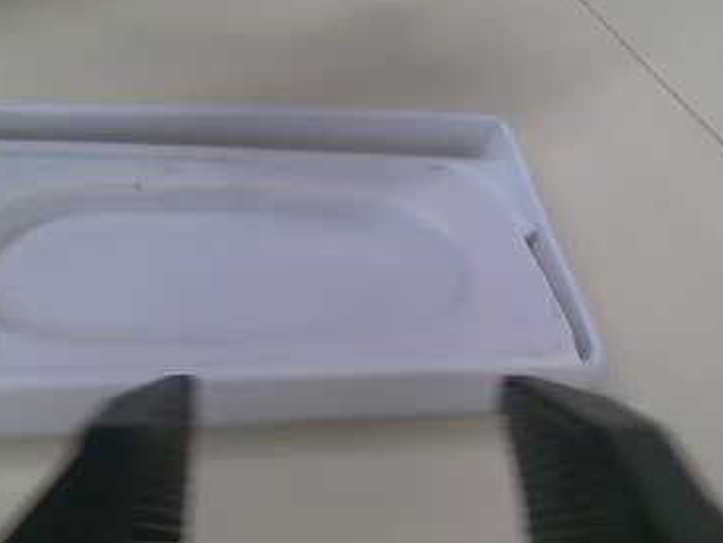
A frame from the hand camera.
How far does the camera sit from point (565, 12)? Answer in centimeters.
34.4
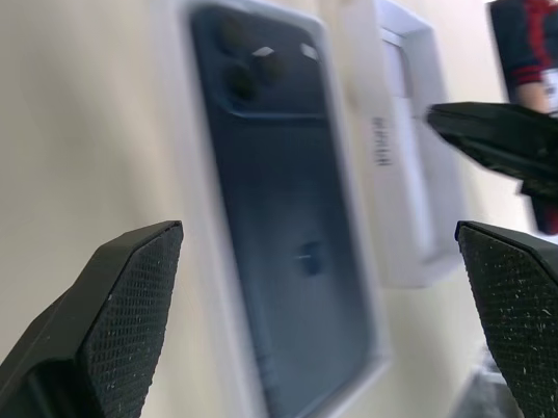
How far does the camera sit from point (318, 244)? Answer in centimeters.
17.7
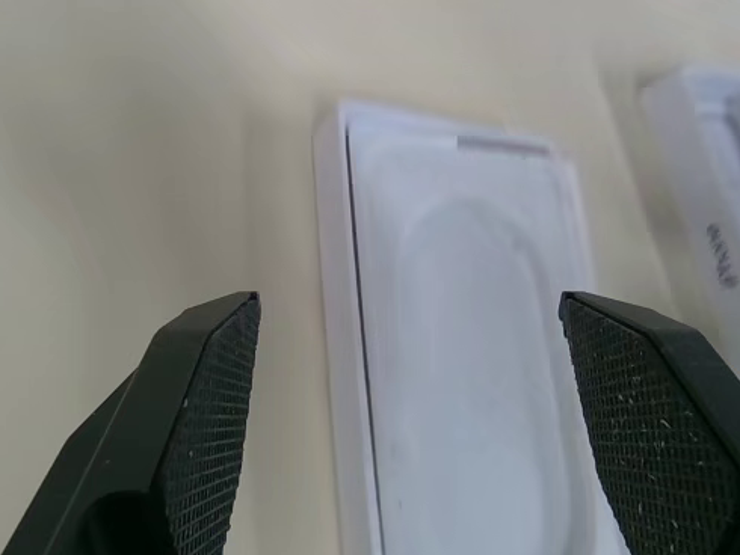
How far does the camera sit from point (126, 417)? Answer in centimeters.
6.5
